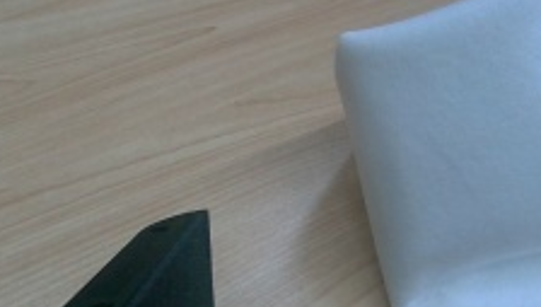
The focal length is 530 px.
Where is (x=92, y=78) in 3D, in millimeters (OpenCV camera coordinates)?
(-78, -33, 251)

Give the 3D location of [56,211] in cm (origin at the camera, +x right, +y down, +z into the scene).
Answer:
(-7.5, 2.1, 19.6)

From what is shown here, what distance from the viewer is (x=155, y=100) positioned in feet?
0.80

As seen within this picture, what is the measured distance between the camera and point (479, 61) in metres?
0.15

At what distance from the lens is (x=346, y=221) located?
0.20 metres

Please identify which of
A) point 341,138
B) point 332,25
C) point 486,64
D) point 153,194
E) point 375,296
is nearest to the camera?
point 486,64

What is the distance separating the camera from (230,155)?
223mm

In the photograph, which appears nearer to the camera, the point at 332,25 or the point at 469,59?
the point at 469,59

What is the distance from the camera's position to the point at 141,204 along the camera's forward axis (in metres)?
0.20

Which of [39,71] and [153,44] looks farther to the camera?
[153,44]

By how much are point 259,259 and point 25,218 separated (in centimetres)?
8.2

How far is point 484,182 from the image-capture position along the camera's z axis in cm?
16.0

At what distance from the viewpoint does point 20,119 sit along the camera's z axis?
22.9cm

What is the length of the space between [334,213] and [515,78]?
0.08 m

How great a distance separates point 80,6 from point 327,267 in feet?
0.64

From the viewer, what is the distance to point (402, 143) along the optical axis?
159 mm

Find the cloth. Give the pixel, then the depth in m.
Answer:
[505,189], 0.160 m

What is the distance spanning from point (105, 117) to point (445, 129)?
0.474 ft
